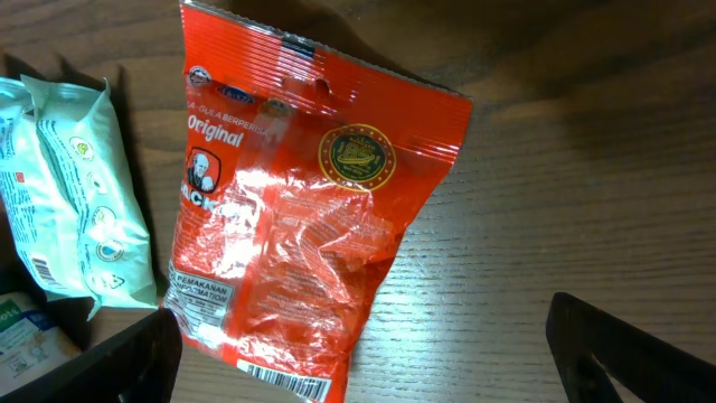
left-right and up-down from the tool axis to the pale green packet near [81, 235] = 145 millimetres to the left, 25 millimetres down
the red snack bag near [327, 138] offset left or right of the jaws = 11 millimetres to the left
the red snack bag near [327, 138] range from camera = 136 millimetres
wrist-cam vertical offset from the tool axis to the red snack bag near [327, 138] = 36 millimetres up
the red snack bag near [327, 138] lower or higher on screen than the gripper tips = higher
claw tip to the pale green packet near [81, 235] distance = 173 millimetres
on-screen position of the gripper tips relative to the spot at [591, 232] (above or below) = below
